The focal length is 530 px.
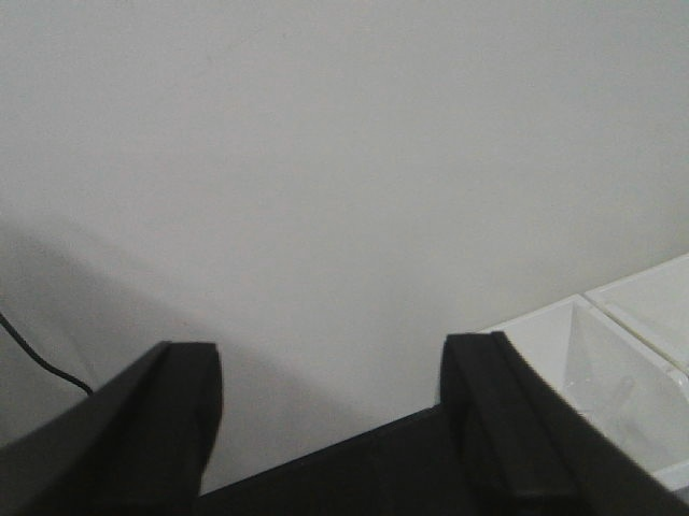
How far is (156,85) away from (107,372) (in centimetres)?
37.2

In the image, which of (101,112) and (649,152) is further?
(649,152)

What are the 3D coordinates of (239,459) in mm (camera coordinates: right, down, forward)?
(-136, 304, 733)

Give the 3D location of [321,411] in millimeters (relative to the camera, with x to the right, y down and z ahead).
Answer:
(-23, 235, 723)

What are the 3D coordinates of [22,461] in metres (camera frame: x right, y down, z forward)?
(-0.042, 0.030, 0.071)

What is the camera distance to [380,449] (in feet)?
2.28

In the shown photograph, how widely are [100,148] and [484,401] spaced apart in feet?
2.03

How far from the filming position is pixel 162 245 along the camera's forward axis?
64.9 centimetres

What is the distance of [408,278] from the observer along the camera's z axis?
68.1 centimetres

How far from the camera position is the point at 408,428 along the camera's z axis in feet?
2.33

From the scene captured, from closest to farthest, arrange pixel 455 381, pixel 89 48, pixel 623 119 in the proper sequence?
pixel 455 381 < pixel 89 48 < pixel 623 119

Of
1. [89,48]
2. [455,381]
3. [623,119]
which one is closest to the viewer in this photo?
[455,381]

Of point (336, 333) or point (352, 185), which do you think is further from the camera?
point (336, 333)

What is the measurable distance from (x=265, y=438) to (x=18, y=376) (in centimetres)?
32.5

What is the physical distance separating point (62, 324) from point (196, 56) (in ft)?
1.21

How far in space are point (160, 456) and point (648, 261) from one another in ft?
2.47

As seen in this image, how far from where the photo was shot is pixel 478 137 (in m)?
0.64

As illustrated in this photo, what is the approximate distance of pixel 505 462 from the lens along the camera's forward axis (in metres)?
0.07

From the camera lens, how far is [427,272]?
2.234ft

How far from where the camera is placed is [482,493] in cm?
8.3

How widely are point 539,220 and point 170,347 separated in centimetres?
63.4

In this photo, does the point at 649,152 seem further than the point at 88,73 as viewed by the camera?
Yes

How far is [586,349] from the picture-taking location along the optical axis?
609mm
